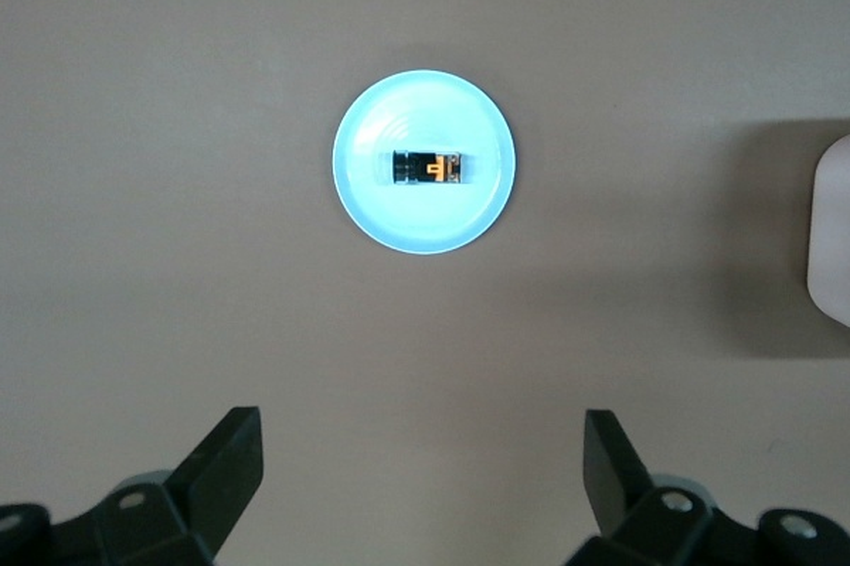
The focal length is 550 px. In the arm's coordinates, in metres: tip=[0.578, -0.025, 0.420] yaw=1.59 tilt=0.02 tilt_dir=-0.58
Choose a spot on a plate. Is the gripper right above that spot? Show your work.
Plate: pixel (378, 198)
Spot straight below the gripper: (452, 250)
Gap right in the picture ≈ -0.076 m
Gap up in the picture ≈ 0.056 m
Picture right, in the arm's axes = (cos(yaw), sin(yaw)) = (cos(1.59), sin(1.59)) = (-0.019, 1.000)
Picture up, in the arm's axes = (-sin(yaw), cos(yaw)) = (-1.000, -0.019)
Move = gap right * picture right + gap up * picture up = -0.076 * (-0.019, 1.000) + 0.056 * (-1.000, -0.019) = (-0.055, -0.077) m
New position = tip + move = (0.578, -0.025) + (-0.055, -0.077) = (0.523, -0.102) m
Length of the move = sqrt((-0.055)^2 + (-0.077)^2) = 0.095 m
Lined up (within 0.02 m)? 0.095 >= 0.02, so no
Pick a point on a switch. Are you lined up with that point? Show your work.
Switch: pixel (429, 169)
Spot straight below the gripper: (452, 250)
Gap right in the picture ≈ -0.020 m
Gap up in the picture ≈ 0.085 m
Picture right, in the arm's axes = (cos(yaw), sin(yaw)) = (cos(1.59), sin(1.59)) = (-0.019, 1.000)
Picture up, in the arm's axes = (-sin(yaw), cos(yaw)) = (-1.000, -0.019)
Move = gap right * picture right + gap up * picture up = -0.020 * (-0.019, 1.000) + 0.085 * (-1.000, -0.019) = (-0.085, -0.022) m
New position = tip + move = (0.578, -0.025) + (-0.085, -0.022) = (0.493, -0.047) m
Length of the move = sqrt((-0.085)^2 + (-0.022)^2) = 0.088 m
Lined up (within 0.02 m)? 0.088 >= 0.02, so no
